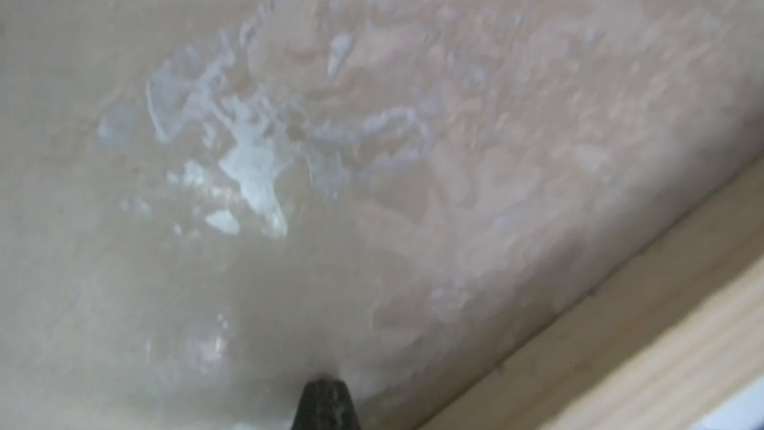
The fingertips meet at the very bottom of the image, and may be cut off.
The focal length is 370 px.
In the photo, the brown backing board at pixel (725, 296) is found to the right of the gripper.
